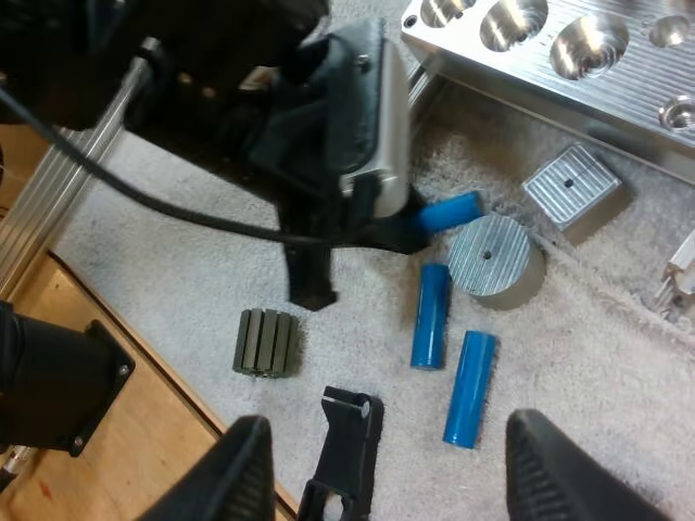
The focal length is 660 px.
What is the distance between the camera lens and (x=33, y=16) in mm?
250

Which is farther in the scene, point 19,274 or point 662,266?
point 19,274

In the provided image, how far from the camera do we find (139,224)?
1.984 feet

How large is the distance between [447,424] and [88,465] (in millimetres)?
325

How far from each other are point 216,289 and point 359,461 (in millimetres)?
202

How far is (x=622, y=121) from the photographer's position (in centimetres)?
32.5

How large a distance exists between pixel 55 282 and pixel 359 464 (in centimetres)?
40.7

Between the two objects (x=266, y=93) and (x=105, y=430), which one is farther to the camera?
(x=105, y=430)

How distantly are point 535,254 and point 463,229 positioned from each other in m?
0.044

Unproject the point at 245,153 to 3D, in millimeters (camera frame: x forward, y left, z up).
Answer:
(313, 52, 56)

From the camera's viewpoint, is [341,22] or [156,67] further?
[341,22]

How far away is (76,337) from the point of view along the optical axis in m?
0.546

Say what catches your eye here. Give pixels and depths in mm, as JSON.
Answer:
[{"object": "loose cylinders", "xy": [429, 316], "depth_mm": 390}]

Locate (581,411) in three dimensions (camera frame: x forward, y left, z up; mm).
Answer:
(341, -116, -72)

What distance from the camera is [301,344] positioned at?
0.458m

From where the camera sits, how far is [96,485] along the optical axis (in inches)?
20.62

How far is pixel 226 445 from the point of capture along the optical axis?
99 millimetres

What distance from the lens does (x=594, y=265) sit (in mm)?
362
